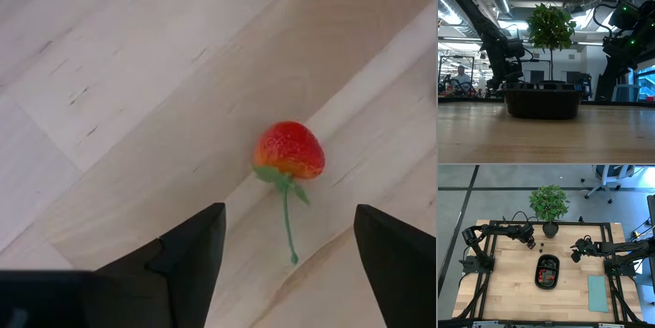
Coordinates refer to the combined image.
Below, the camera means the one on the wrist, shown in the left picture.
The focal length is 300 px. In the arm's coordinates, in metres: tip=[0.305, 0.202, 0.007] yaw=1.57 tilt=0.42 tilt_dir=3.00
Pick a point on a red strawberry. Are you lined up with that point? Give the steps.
Red strawberry: pixel (291, 149)
Spot straight below the gripper: (283, 214)
Offset right in the image ≈ 0.000 m
Offset up in the image ≈ 0.024 m
Image right, in the arm's axes = (cos(yaw), sin(yaw)) = (cos(1.57), sin(1.57)) = (0.001, 1.000)
Image up, in the arm's axes = (-sin(yaw), cos(yaw)) = (-1.000, 0.001)
Move = offset right × image right + offset up × image up = 0.000 × (0.001, 1.000) + 0.024 × (-1.000, 0.001) = (-0.024, 0.000) m
Goal = tip + move = (0.305, 0.202) + (-0.024, 0.000) = (0.281, 0.202) m
Length of the move = √((-0.024)² + 0.000²) = 0.024 m
Lined up (within 0.02 m)? 0.024 ≥ 0.02, so no
